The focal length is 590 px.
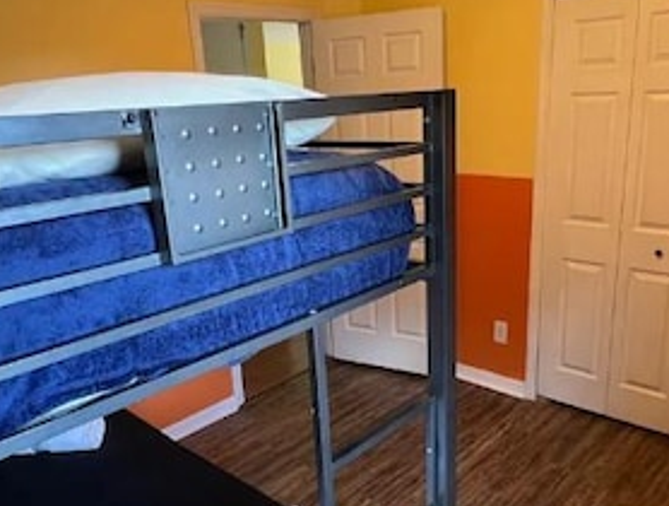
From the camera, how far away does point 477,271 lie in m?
3.31

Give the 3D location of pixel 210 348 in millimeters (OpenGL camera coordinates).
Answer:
(-183, -143, -872)

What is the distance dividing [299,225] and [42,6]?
2.15 metres

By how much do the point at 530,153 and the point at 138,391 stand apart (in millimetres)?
2577

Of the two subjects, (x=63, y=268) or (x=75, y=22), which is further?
(x=75, y=22)

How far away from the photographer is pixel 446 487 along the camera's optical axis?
4.43 ft

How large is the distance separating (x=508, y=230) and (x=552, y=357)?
2.31 ft

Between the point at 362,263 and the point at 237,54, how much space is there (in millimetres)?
4396

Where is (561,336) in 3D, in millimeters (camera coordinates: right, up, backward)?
(1169, -436, -3031)

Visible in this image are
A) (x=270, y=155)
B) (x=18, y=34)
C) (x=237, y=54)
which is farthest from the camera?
(x=237, y=54)

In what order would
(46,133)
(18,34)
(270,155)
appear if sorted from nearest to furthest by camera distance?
(46,133) → (270,155) → (18,34)

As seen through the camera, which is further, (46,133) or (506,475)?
(506,475)

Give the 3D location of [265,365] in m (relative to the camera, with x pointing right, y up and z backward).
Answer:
(-0.44, -0.73, -3.77)

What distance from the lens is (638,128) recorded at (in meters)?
2.59

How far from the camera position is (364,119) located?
3461 millimetres

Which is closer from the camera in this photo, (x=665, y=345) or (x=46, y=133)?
(x=46, y=133)

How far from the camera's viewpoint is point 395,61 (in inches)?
128

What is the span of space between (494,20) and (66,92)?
2.54 metres

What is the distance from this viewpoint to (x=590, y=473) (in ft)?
8.32

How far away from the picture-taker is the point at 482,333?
3.34 m

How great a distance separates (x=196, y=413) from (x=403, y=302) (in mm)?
1308

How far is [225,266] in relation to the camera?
856 millimetres

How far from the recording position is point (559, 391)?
3.09 meters
